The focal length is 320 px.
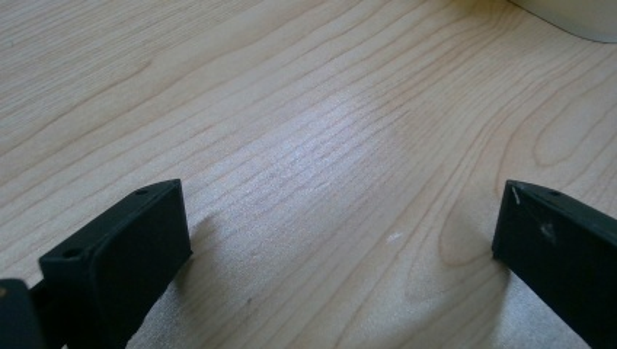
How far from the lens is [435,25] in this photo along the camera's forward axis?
5.44 inches

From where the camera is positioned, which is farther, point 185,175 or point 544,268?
point 185,175

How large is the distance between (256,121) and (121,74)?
6.1 centimetres

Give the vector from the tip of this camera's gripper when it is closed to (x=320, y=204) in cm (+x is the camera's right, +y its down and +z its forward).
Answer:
(-0.6, 0.2, -1.2)

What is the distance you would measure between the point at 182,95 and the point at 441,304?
0.373 feet

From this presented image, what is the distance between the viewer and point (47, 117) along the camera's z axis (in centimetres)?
11.7

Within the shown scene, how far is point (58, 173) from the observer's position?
10.6 centimetres

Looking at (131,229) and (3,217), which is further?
(3,217)

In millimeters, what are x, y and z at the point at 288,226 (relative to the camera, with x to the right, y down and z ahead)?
(-6, 16, 98)

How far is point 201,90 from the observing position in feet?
0.400

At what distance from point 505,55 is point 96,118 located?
6.44 inches

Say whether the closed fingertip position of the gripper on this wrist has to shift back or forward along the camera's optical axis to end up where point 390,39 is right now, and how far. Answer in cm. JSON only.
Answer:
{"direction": "forward", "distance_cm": 2.0}

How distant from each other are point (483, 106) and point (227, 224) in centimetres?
10.2

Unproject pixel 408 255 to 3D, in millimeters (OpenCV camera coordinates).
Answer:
(30, 24, 94)

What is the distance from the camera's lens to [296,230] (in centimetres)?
9.8

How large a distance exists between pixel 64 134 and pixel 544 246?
0.493 ft

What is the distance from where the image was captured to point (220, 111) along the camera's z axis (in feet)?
0.385

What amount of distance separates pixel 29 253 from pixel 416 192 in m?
0.121

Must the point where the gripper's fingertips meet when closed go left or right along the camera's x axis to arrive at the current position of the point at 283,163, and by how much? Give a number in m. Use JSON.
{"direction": "left", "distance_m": 0.019}

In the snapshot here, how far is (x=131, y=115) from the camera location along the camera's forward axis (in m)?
0.117

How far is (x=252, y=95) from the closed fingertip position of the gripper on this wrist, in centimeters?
5.0

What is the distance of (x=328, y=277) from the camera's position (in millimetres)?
92

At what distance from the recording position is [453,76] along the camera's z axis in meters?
0.125

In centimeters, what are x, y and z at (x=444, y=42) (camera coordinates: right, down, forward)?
(5.7, -5.6, 13.3)

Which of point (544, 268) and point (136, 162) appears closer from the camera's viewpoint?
point (544, 268)
